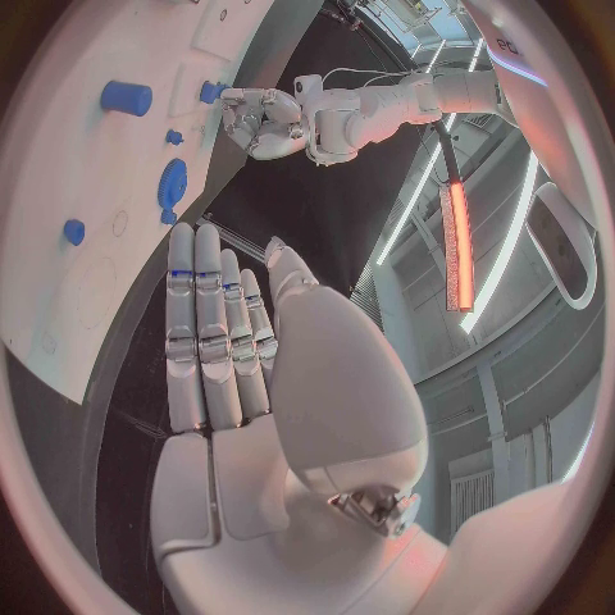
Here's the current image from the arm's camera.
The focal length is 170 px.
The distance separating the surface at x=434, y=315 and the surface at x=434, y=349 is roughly 0.4 m.
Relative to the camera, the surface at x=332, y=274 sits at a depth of 1.3 m.
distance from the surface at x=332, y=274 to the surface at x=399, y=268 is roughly 2.1 m
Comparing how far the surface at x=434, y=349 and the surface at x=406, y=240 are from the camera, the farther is the surface at x=406, y=240.
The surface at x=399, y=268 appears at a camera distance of 2.8 m.
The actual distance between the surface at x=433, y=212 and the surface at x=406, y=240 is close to 0.6 m.
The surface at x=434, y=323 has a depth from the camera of 2.1 m.
